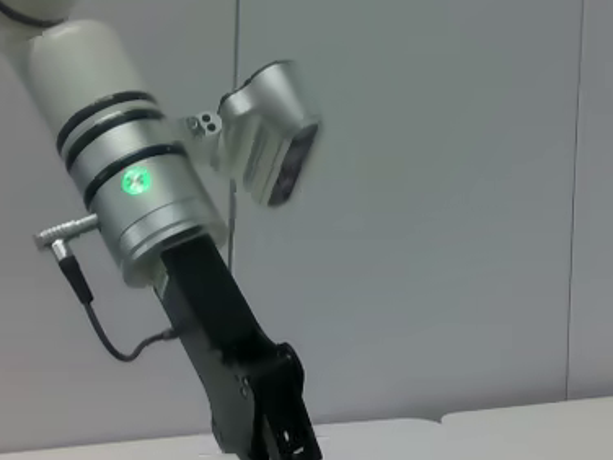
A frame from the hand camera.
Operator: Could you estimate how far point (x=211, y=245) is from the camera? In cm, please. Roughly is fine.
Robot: 52
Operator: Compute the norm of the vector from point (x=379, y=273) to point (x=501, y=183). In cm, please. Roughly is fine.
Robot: 17
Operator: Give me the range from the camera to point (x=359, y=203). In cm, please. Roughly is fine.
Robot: 95
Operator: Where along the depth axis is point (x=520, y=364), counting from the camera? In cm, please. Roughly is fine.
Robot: 106
